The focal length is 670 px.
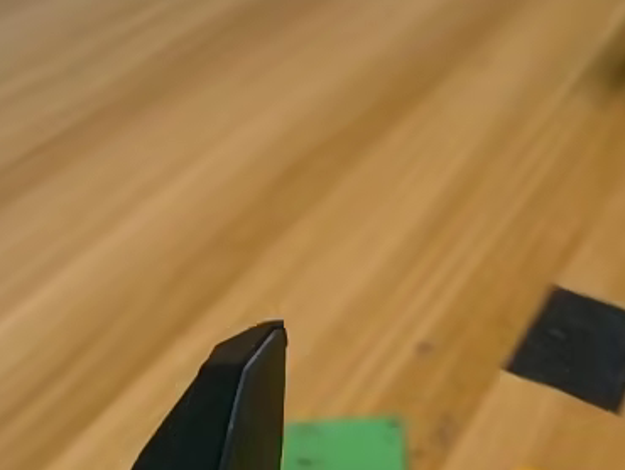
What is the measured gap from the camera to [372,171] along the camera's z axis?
377mm

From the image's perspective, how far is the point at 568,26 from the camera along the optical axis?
47.3 centimetres

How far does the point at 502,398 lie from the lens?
0.833 ft

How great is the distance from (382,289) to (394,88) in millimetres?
179

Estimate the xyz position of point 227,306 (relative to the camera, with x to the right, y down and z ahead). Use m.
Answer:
(-0.039, 0.034, 0.314)

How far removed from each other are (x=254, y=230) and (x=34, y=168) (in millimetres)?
156

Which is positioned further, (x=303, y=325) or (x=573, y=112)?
(x=573, y=112)

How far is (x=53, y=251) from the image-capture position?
1.187 feet

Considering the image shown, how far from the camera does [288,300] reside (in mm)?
312

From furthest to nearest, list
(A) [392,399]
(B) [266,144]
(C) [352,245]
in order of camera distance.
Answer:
1. (B) [266,144]
2. (C) [352,245]
3. (A) [392,399]

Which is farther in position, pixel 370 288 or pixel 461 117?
pixel 461 117

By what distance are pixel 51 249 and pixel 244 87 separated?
0.172m

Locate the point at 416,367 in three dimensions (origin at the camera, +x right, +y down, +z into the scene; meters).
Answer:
(0.043, 0.055, 0.272)

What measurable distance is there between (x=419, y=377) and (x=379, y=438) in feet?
0.230

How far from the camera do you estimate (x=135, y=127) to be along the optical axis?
17.46 inches

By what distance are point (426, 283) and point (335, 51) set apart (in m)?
0.236

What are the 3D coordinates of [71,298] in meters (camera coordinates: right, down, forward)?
(-0.114, 0.031, 0.333)

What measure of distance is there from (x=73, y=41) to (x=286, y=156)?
0.248 metres

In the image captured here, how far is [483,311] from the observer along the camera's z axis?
11.39 inches

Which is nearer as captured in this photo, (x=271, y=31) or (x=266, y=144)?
(x=266, y=144)

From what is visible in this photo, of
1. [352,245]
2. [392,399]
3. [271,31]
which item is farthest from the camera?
[271,31]

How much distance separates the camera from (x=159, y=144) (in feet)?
1.395

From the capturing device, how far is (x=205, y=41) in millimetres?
521
